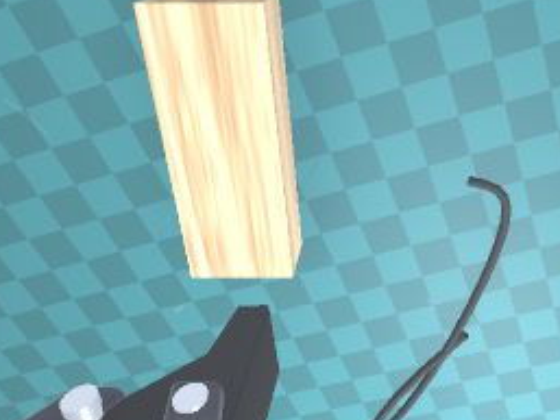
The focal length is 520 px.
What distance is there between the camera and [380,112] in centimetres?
26.4

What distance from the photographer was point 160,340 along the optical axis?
1.266 ft

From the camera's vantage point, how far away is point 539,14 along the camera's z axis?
220 millimetres

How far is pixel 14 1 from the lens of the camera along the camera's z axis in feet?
0.90

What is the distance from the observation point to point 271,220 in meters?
0.28
